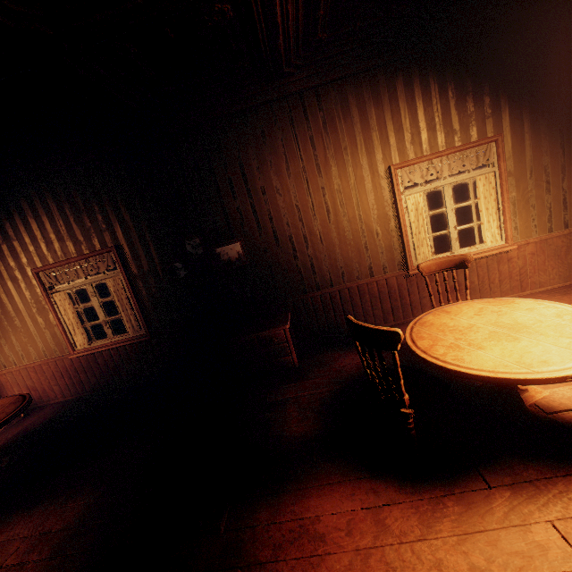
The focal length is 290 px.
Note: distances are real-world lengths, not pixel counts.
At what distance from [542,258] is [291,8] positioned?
15.7ft

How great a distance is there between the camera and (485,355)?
2.10m

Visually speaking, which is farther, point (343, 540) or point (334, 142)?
point (334, 142)

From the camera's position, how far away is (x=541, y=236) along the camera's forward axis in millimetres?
4348

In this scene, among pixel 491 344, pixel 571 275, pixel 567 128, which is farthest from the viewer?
pixel 571 275

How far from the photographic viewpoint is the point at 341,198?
436 centimetres

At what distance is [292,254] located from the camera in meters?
4.60

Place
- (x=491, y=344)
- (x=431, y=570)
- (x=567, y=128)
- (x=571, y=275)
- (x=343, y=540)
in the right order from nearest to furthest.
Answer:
(x=431, y=570), (x=343, y=540), (x=491, y=344), (x=567, y=128), (x=571, y=275)

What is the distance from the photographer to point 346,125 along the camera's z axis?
4.12 m

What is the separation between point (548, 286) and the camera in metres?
4.50

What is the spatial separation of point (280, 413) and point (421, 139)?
4200 mm

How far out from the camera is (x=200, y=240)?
4.58 m

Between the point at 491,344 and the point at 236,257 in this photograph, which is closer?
the point at 491,344

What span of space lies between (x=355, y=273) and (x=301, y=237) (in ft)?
3.45

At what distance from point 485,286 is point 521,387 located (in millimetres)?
2371

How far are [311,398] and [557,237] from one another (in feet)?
14.4

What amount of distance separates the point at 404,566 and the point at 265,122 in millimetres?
4834

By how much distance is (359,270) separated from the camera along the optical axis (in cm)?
461

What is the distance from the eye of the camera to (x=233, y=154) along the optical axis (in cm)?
428

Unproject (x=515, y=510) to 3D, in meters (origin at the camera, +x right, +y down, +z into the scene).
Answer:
(1.46, 1.43, 1.82)

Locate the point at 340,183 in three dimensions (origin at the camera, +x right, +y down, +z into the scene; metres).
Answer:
(0.83, -1.54, 4.31)

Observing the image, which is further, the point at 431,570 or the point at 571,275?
the point at 571,275

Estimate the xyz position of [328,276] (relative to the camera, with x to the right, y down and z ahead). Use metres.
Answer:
(0.69, -0.15, 4.66)
